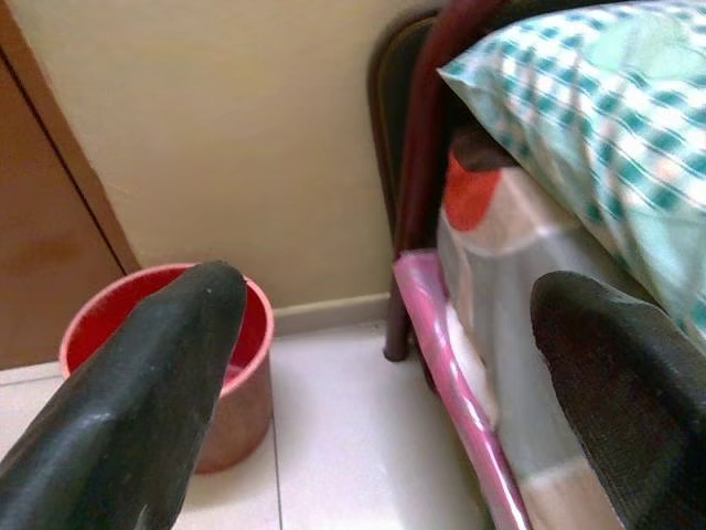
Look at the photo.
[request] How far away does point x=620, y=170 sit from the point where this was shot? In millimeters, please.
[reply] It's 308 millimeters away.
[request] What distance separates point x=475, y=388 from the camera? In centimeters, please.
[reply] Around 52.2 centimeters.
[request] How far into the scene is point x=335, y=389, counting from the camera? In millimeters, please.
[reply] Roughly 890 millimeters.
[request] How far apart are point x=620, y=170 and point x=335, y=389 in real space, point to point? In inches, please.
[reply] About 27.5 inches, straight-line.
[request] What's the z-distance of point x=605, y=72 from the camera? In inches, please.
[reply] The camera is 13.7 inches from point x=605, y=72.
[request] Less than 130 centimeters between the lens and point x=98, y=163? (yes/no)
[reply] yes
